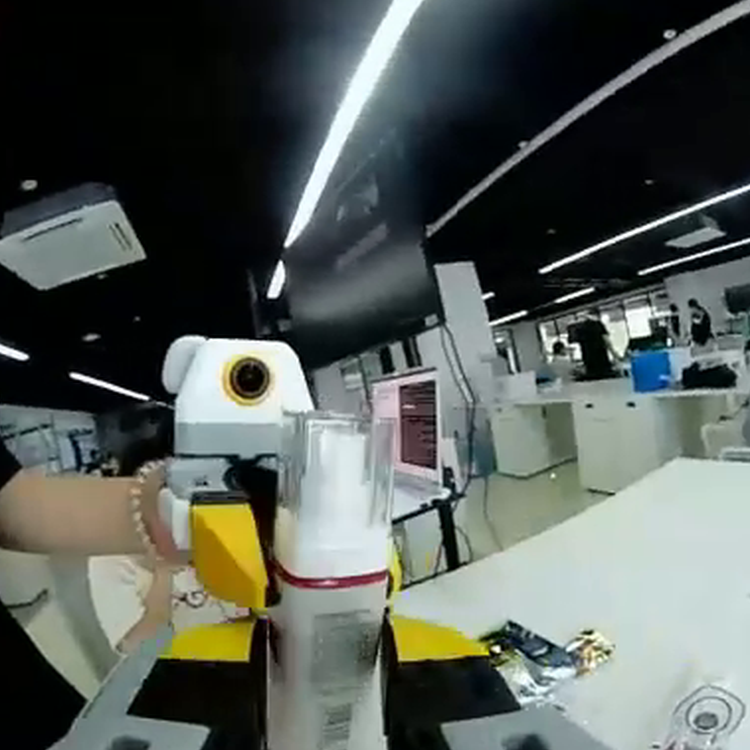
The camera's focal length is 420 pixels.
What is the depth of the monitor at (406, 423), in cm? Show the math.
True size ~ 22.4 cm
Opposite edges: (403, 373), (410, 476)
Size in the image = sqrt((410 - 403)**2 + (476 - 373)**2) = 103 px
Distance = focal length * true size / size in the image = 420 * 22.4 / 103 = 91.3 cm
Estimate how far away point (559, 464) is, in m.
3.586
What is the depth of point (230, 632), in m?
0.097
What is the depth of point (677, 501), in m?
0.651
